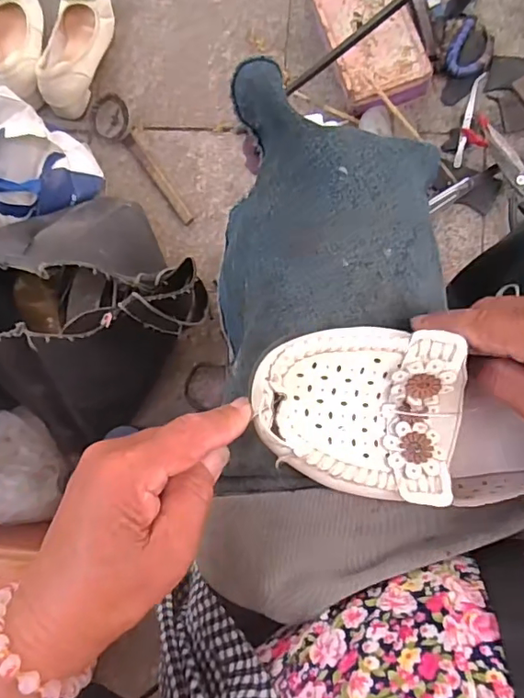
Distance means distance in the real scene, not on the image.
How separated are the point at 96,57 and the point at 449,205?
569mm

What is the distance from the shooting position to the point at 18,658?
0.218 m

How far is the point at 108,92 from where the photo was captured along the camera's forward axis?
786mm

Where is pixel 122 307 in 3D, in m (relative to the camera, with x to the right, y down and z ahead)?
(-0.139, -0.042, 0.529)

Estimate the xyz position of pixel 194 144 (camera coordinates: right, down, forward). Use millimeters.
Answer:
(-102, -310, 785)

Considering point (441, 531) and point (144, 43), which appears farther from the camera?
point (144, 43)

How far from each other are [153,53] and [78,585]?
80.9 centimetres

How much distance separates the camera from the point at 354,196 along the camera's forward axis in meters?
0.293

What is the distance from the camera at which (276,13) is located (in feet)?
2.556

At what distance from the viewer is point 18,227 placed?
0.587 meters

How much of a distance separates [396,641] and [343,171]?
0.240 meters

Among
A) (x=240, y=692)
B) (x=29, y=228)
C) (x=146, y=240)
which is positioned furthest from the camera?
(x=146, y=240)

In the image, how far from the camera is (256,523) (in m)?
0.295

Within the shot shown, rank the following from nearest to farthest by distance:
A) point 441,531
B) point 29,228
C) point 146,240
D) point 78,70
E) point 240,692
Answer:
point 240,692
point 441,531
point 29,228
point 146,240
point 78,70

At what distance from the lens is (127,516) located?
0.226 meters

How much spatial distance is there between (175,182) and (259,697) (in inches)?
26.57

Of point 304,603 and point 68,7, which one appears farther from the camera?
point 68,7

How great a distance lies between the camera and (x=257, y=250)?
0.326m

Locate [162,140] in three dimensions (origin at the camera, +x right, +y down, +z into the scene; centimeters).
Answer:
(-15.1, -31.7, 79.0)

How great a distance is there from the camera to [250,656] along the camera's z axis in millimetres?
280

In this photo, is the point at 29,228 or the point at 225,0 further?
the point at 225,0

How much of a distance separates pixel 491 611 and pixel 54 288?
1.969 feet

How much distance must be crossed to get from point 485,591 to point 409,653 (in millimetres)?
57
